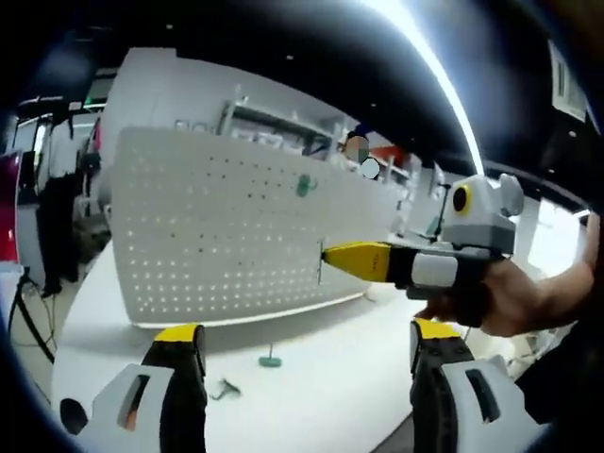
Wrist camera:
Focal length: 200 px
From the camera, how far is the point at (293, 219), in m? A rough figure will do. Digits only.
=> 0.4
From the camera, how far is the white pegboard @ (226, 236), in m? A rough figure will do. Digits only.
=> 0.3
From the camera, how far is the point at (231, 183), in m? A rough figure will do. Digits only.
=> 0.3
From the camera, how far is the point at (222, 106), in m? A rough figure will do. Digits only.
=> 2.2
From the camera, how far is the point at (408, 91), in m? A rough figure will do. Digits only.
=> 2.2
